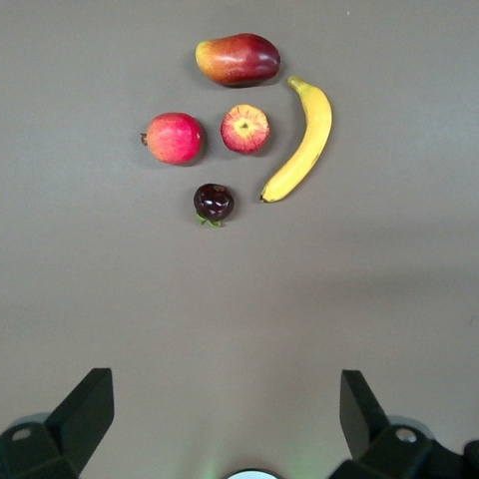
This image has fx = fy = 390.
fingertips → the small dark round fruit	0.430 m
